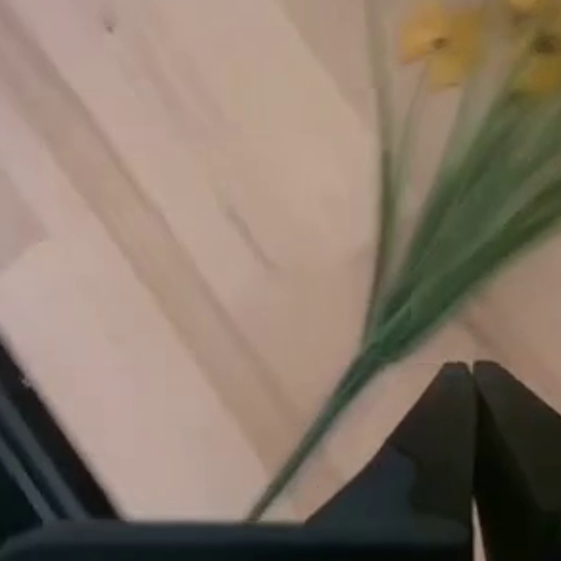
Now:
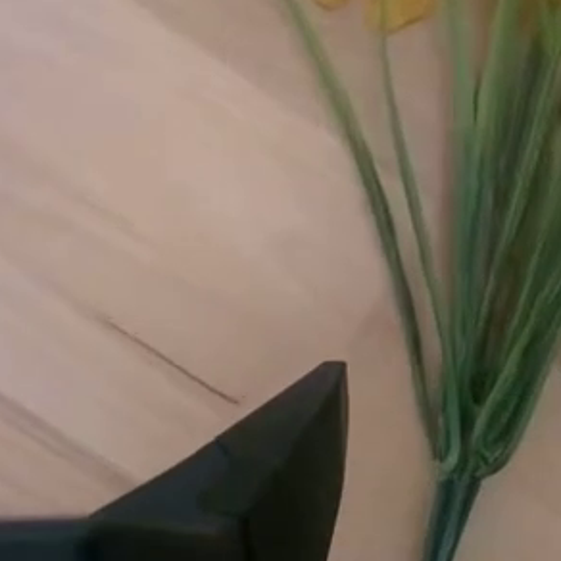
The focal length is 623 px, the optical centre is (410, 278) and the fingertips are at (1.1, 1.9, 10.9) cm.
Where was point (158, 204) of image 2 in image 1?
[272, 151]
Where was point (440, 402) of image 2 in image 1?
[376, 312]
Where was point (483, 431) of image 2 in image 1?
[388, 334]
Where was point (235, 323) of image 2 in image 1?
[291, 231]
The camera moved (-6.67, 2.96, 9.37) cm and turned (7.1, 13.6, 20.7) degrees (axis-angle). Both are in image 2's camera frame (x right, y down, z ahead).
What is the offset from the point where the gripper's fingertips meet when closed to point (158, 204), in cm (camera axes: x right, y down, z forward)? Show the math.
Match in image 1: (272, 151)
Lens distortion: small
Corrected for the turn = (272, 151) rotated by (-7.1, -13.6, -20.7) degrees = (85, 310)
Shift in y = 310 - 204 = 106 px
Pixels from centre = 310 - 278 = 32 px
Depth = (focal length * move down - pixels from centre * move ahead) / shift = (623 * 2.96 - 32 * 9.37) / 106 = (1844.08 - 299.84) / 106 = 1544.24 / 106 = 14.6 cm
Right of the camera = (x - centre x) * depth / focal length = (158 - 410) * 14.6 / 623 = -5.9 cm
Down from the camera = (y - centre y) * depth / focal length = (204 - 278) * 14.6 / 623 = -1.7 cm
Offset = (right, down, depth) - fingertips = (-5.9, -1.7, 14.6) - (1.1, 1.9, 10.9) = (-7.0, -3.6, 3.7) cm
Between the fingers? no
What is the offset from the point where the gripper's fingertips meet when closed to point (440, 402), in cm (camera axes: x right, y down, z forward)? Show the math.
Match in image 1: (376, 312)
Lens distortion: small
Corrected for the turn = (376, 312) rotated by (-7.1, -13.6, -20.7) degrees = (254, 430)
Shift in x = 254 - 440 = -186 px
Pixels from centre = 254 - 410 = -156 px
Depth = (focal length * move right - pixels from centre * move ahead) / shift = (623 * (-6.67) - (-156) * 9.37) / (-186) = (-4155.41 - (-1461.72)) / (-186) = -2693.69 / (-186) = 14.5 cm
Right of the camera = (x - centre x) * depth / focal length = (440 - 410) * 14.5 / 623 = 0.7 cm
Down from the camera = (y - centre y) * depth / focal length = (402 - 278) * 14.5 / 623 = 2.9 cm
Offset = (right, down, depth) - fingertips = (0.7, 2.9, 14.5) - (1.1, 1.9, 10.9) = (-0.4, 1.0, 3.6) cm
Between the fingers? no
